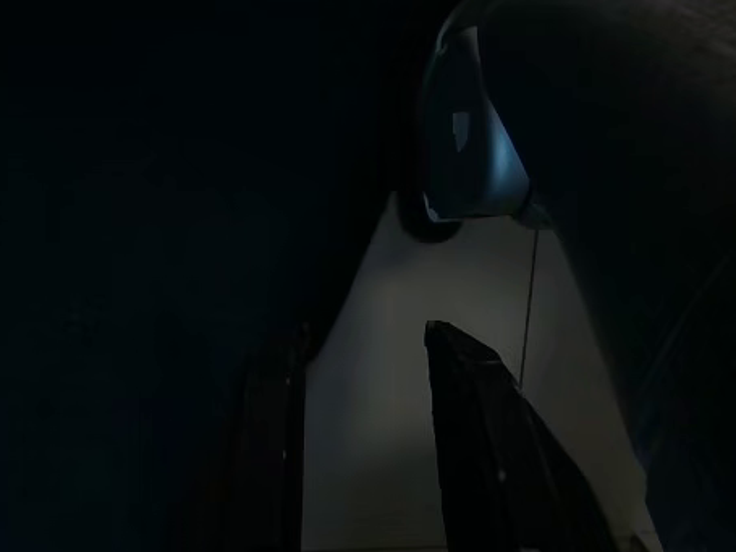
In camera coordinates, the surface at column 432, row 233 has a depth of 23.6 in.
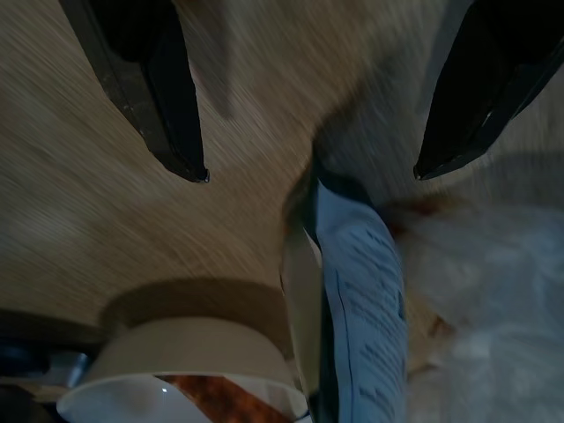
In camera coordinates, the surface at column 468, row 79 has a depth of 3.1 in.
